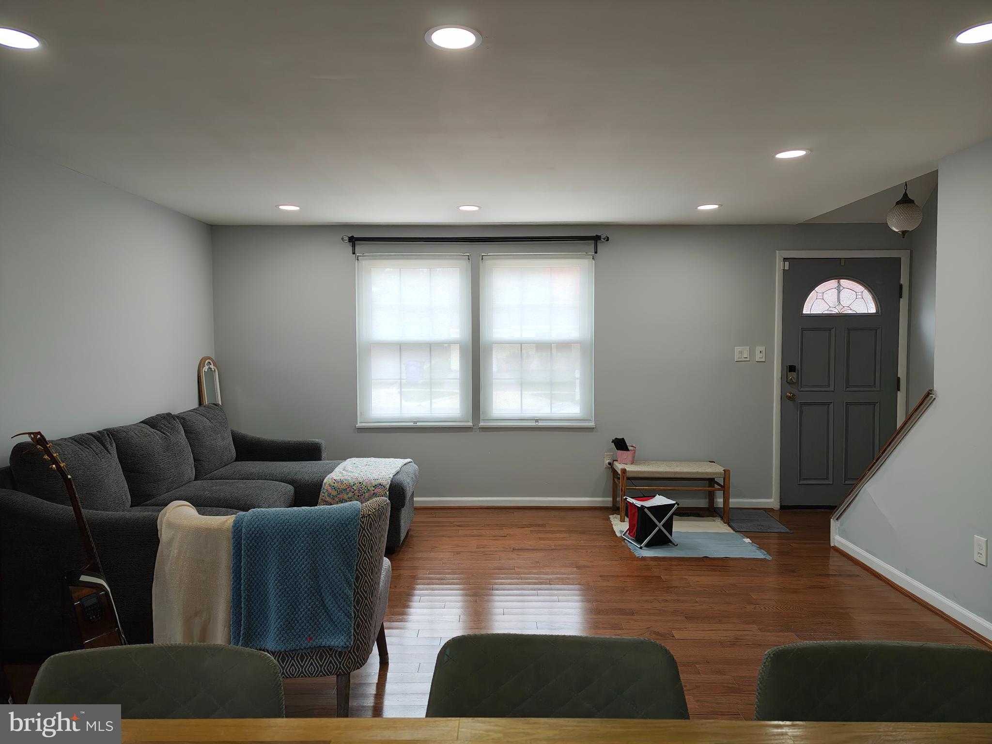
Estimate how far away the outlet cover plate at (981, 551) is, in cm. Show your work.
Edge pixels: (980, 536), (980, 565)
Real span ≈ 12.9 cm
Span in pixels = 565 − 536 = 29 px
Focal length ≈ 690 px
Depth = focal length × real span / span in pixels = 690 × 12.9 / 29 = 306.9 cm
